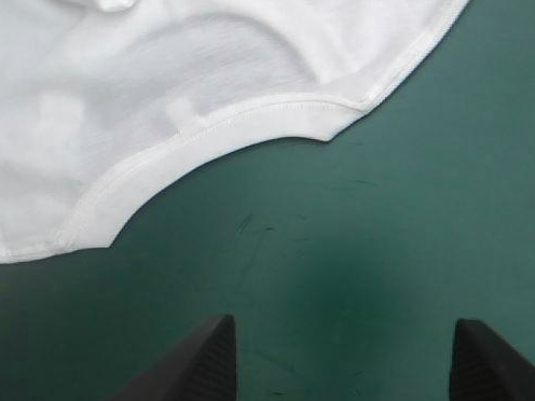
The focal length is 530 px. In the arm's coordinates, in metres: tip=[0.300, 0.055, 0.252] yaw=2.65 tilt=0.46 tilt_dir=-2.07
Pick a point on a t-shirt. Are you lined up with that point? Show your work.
T-shirt: at (128, 83)
Where the gripper would land: (336, 305)
Gap right in the picture: about -0.117 m
Gap up in the picture: about 0.120 m
Picture right, in the arm's axes = (cos(yaw), sin(yaw)) = (cos(2.65), sin(2.65)) = (-0.882, 0.472)
Picture up, in the arm's axes = (-sin(yaw), cos(yaw)) = (-0.472, -0.882)
Move = gap right * picture right + gap up * picture up = -0.117 * (-0.882, 0.472) + 0.120 * (-0.472, -0.882) = (0.047, -0.161) m
Target = tip + move = (0.300, 0.055) + (0.047, -0.161) = (0.347, -0.106) m
Length of the move = sqrt(0.047^2 + (-0.161)^2) = 0.168 m
Lined up (within 0.02 m)? 0.168 >= 0.02, so no
